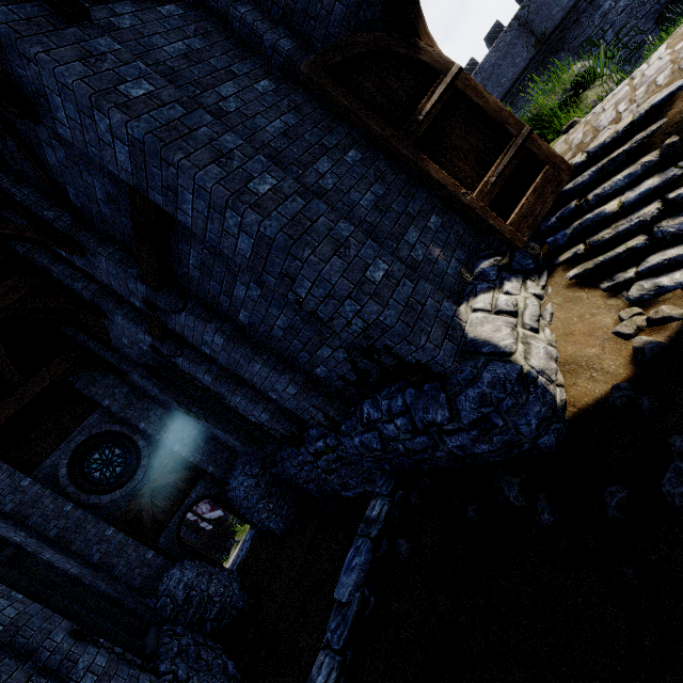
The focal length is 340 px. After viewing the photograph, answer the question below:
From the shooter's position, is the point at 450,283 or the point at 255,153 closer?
the point at 255,153

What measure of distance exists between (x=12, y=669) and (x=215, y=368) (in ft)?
15.9

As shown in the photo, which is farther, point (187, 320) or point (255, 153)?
point (187, 320)

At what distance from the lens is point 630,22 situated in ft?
68.4

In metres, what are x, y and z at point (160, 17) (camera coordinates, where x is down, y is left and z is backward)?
(-4.14, 2.31, -4.37)

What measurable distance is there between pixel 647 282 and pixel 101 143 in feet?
19.2

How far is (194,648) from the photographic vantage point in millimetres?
7191

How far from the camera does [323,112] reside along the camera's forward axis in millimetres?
4992

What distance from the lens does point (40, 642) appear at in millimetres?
4887

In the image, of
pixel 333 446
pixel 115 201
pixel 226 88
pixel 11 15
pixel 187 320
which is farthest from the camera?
pixel 333 446

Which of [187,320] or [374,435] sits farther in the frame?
[187,320]

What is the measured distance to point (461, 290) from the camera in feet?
15.2

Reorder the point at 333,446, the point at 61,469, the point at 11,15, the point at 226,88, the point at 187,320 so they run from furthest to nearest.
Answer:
the point at 61,469 > the point at 333,446 > the point at 187,320 > the point at 226,88 > the point at 11,15

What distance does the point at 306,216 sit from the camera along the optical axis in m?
3.61

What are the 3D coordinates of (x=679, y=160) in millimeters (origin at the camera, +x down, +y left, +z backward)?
(-1931, -3607, -3646)

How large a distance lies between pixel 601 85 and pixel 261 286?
8.50 meters

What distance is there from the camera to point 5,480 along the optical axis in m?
10.5

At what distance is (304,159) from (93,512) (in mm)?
12998

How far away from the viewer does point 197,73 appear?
4234mm

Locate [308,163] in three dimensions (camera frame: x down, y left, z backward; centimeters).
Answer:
(-229, 42, -440)

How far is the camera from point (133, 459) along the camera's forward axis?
12.3m

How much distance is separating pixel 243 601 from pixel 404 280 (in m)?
10.1

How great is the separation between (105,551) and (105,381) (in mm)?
5635
